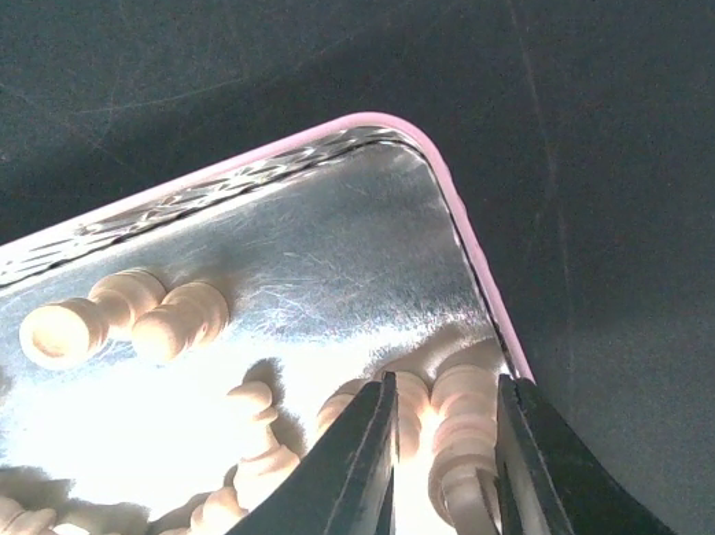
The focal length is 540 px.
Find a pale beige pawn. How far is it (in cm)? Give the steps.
Position in the image: (190, 317)
Edges: (143, 357), (219, 292)
Size in pixels = sqrt((219 - 143)^2 + (357 - 292)^2) = 100 px
True size: about 2.4 cm
Depth = focal length * true size / size in pixels = 540 * 2.4 / 100 = 13.0 cm
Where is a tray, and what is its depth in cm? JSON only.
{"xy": [334, 238], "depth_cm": 13.7}
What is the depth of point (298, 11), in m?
0.137
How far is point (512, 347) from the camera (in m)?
0.131
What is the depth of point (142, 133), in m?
0.138
